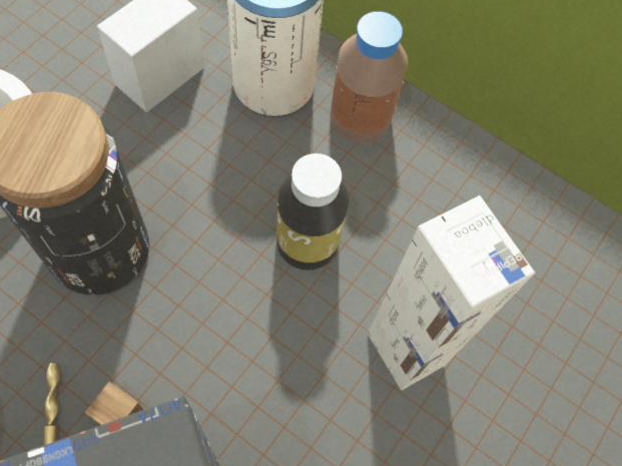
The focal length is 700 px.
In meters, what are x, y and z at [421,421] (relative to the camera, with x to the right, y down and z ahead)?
(0.074, 0.126, 0.469)

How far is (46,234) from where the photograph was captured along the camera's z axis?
0.39 meters

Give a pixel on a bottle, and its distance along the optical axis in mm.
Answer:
[311,213], 437 mm

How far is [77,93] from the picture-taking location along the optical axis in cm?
56.0

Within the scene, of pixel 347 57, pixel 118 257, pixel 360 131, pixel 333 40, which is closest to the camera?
pixel 118 257

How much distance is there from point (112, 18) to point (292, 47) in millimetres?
134

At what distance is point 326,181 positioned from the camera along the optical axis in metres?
0.43

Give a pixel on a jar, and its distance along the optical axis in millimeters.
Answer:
(68,192), 363 millimeters

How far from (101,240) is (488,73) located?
51.5cm

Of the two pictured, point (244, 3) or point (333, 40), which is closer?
point (244, 3)

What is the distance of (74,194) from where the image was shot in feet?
1.21

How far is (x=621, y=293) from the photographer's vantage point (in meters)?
0.52

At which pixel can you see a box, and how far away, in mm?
[153,46], 504 mm

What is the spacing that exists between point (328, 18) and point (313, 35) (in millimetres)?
410

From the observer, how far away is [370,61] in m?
0.48

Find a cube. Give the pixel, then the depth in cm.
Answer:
[112, 405], 43.9 cm

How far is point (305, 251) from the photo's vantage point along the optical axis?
1.570 ft

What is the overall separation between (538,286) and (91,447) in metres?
0.36

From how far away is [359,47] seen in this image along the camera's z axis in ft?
1.56

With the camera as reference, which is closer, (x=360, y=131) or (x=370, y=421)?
(x=370, y=421)

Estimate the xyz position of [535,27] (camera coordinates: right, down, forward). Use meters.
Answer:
(0.221, -0.202, 0.689)
